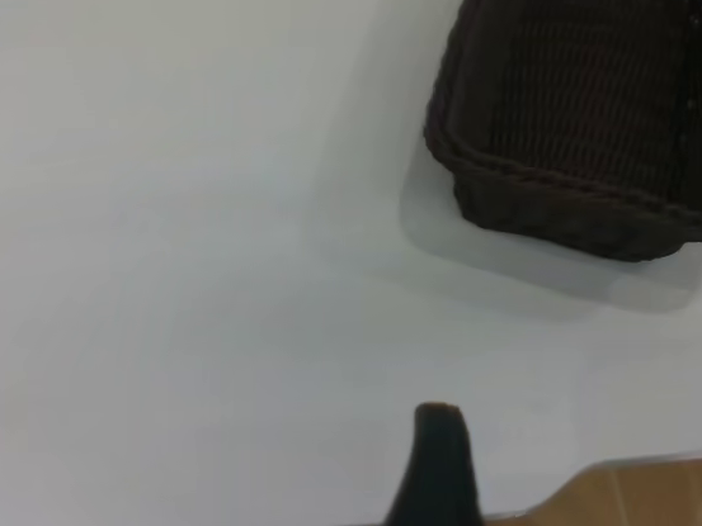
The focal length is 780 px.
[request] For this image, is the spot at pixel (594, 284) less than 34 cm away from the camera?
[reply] no
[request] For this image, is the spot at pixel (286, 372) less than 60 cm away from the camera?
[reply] yes
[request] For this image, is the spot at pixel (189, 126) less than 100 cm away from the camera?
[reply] yes
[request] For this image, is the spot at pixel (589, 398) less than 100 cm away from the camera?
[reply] yes
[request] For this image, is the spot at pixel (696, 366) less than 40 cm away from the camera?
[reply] no
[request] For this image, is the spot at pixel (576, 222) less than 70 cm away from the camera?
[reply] yes
